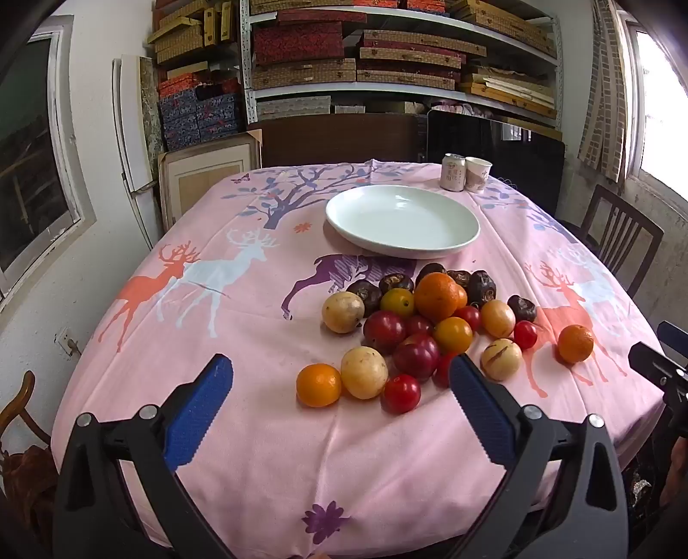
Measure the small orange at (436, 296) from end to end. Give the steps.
Physical size ≈ 4.5 cm
Edges: (423, 316), (450, 277)
Size in the image = √((450 - 423)² + (316 - 277)²) = 47 px
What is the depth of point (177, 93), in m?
1.03
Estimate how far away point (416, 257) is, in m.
0.34
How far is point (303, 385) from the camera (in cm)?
19.0
